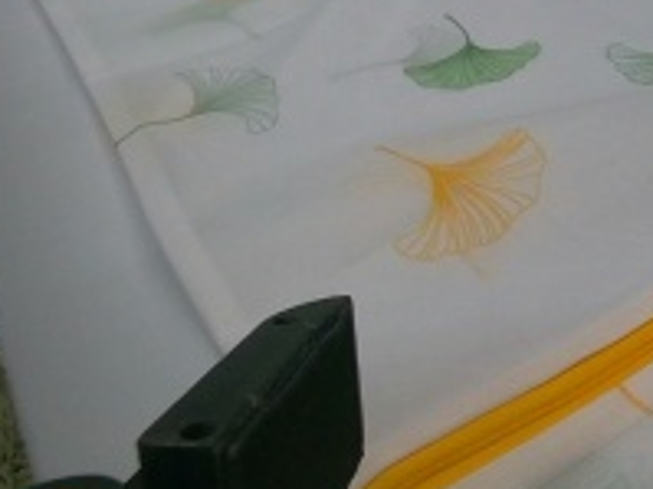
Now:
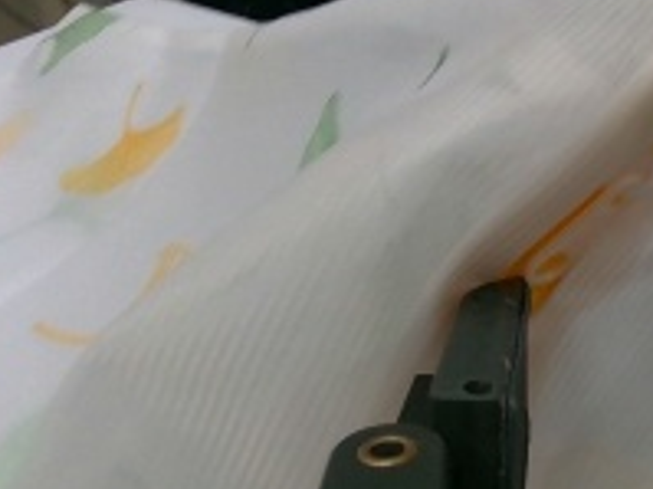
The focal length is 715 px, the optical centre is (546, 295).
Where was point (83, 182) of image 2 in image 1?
out of view
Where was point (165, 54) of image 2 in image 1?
out of view
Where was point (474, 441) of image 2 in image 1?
on the gripper
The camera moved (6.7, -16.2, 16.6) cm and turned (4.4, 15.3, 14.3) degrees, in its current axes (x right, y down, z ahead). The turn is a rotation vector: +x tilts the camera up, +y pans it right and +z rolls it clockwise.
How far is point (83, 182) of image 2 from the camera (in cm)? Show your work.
Match in image 1: out of view, so can't triangulate
Depth by eye ≈ 26.1 cm
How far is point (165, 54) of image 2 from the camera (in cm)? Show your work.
Match in image 1: out of view, so can't triangulate
Depth by eye ≈ 33.7 cm
